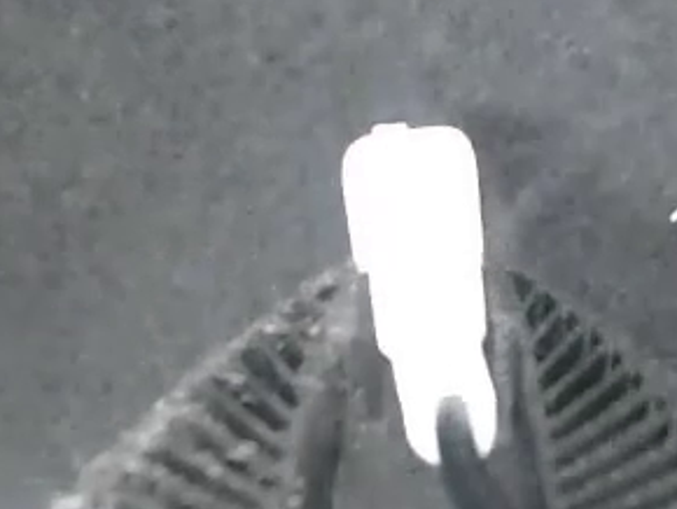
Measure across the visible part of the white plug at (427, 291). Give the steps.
True span ≈ 1.3 cm
Edge pixels: (371, 297), (483, 287)
Span in pixels = √((483 - 371)² + (297 - 287)²) = 112 px
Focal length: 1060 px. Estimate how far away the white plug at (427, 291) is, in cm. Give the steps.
Depth = focal length × true span / span in pixels = 1060 × 1.3 / 112 = 12.3 cm
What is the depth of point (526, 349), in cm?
11.1
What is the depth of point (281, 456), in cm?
9.5
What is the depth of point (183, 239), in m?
0.13
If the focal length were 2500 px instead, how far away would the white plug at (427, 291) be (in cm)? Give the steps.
Depth = focal length × true span / span in pixels = 2500 × 1.3 / 112 = 29.0 cm
